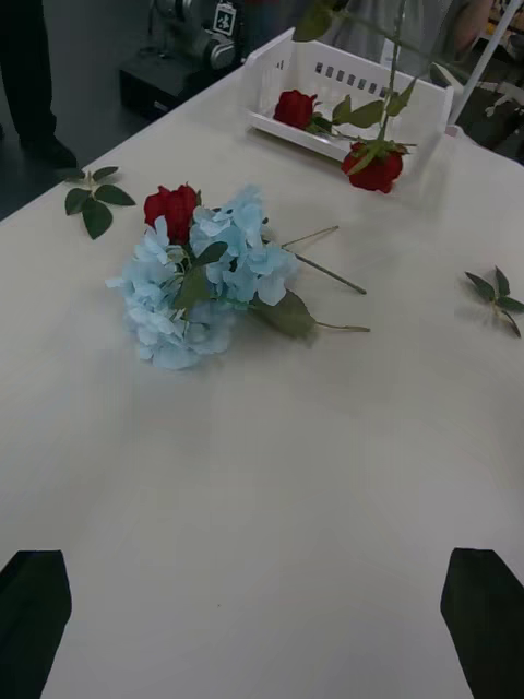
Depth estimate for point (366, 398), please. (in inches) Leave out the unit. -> 19.3
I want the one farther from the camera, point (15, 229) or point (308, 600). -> point (15, 229)
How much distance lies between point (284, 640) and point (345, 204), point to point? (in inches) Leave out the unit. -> 25.1
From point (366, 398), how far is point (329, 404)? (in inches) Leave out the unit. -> 1.9
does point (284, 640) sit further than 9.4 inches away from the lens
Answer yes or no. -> yes
